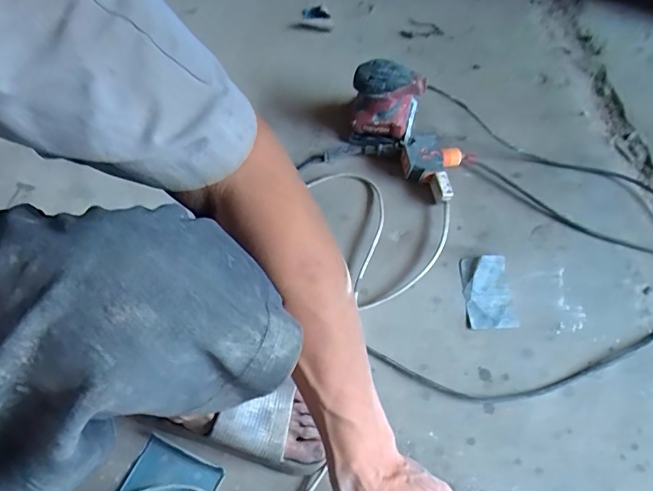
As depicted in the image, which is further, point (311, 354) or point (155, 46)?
point (311, 354)

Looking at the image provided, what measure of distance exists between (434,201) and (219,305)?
595 millimetres

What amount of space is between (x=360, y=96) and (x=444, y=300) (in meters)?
0.358

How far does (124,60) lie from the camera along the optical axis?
19.9 cm

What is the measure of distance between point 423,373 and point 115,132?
21.14 inches

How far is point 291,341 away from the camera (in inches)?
8.59

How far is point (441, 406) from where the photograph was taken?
24.34 inches

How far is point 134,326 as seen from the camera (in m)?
0.193

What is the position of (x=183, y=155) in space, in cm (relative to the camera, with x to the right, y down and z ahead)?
(-7.3, -4.6, 23.4)

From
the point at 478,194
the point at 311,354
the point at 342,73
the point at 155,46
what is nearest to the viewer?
the point at 155,46

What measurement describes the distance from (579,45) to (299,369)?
885 millimetres

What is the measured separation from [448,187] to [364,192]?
0.454 feet

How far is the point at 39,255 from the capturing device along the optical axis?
210mm

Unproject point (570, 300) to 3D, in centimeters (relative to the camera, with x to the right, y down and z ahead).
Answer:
(35.1, 8.0, 66.5)

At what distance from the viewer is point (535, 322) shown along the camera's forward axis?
0.657m

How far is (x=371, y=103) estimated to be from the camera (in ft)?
2.473

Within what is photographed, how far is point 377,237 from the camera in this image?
0.740m

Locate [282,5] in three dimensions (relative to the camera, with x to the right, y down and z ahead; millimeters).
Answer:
(-99, -538, 1035)

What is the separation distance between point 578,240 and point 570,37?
423mm

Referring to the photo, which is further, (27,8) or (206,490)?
(206,490)

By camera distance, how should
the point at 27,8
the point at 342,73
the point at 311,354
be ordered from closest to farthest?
the point at 27,8, the point at 311,354, the point at 342,73

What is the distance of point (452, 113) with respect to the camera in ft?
2.588

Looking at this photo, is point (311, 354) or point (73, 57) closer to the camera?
point (73, 57)
